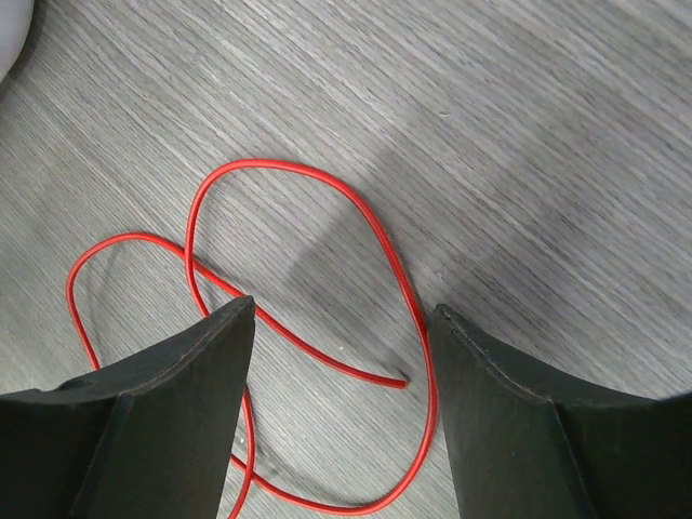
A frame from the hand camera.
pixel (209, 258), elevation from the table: 0.00 metres.
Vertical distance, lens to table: 0.14 metres.
